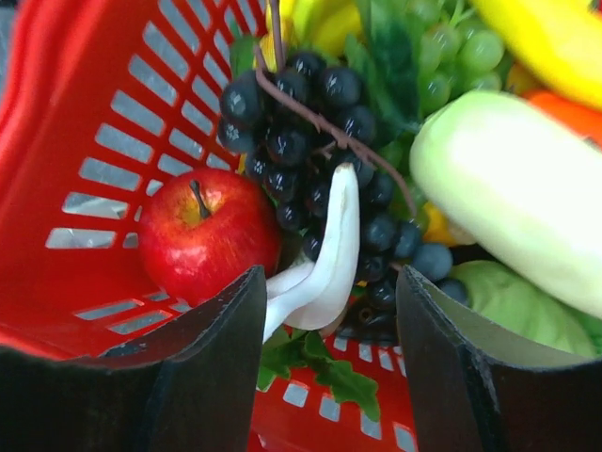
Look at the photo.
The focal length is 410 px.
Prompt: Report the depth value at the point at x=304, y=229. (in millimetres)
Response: 202

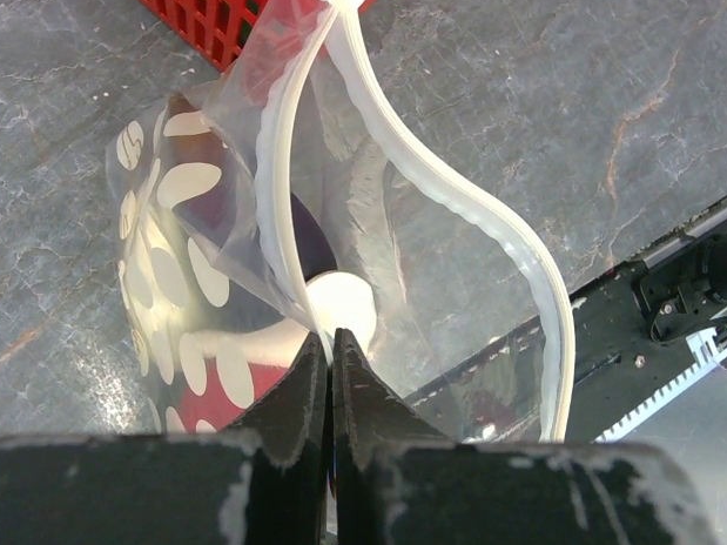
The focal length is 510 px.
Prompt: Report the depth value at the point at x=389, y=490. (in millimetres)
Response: 32

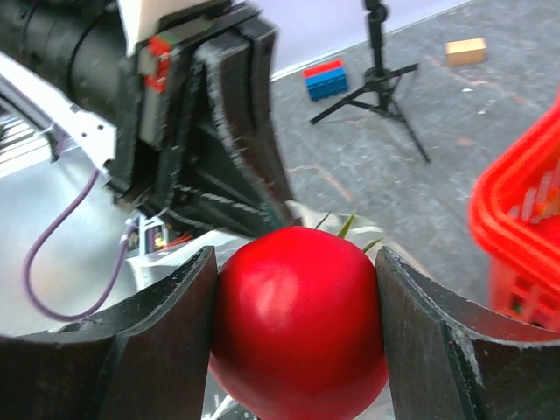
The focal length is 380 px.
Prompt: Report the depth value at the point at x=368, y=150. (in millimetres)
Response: 517

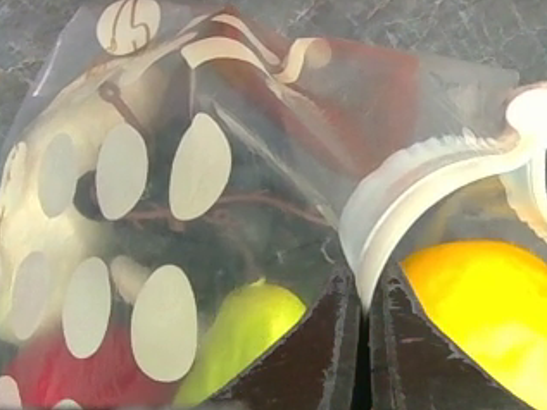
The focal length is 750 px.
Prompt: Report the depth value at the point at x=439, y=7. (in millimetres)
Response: 410

